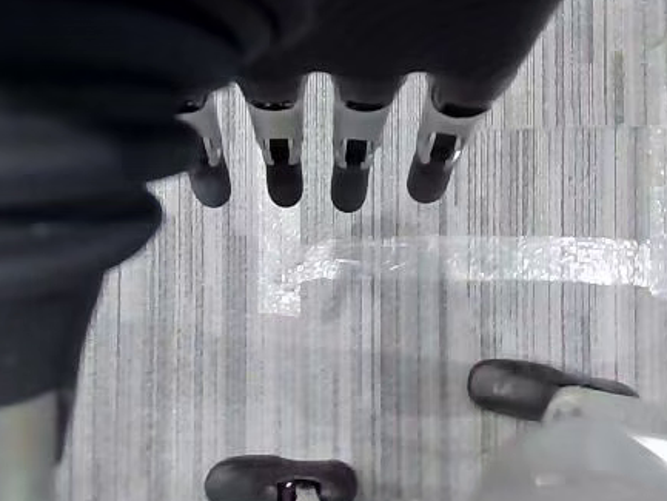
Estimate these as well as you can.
Guess how far the spot at <498, 316> is from the lens. Use a full sentence.
=> The spot at <498, 316> lies at roughly 59.9 cm from the camera.
the spot at <452, 65> vs the spot at <427, 444>, which is further away
Use a full sentence.
=> Between the spot at <427, 444> and the spot at <452, 65>, the one that lies farther from the camera is the spot at <427, 444>.
Find the distance between the spot at <541, 170> and the camera. Use a full sentence.
=> From the look of it, the spot at <541, 170> is 60.2 cm from the camera.
Find the real distance, not the image one, between the spot at <427, 444> and the spot at <180, 430>. Use a full sentence.
=> The spot at <427, 444> and the spot at <180, 430> sit about 31.7 cm from each other.
What is the depth value of the spot at <641, 296>? Use a full sentence.
=> The distance from the camera to the spot at <641, 296> comes out to 59.4 cm.
Along the viewing direction, how far away is the spot at <180, 430>? Use a full sentence.
=> The range from the camera to the spot at <180, 430> is 62.2 cm.
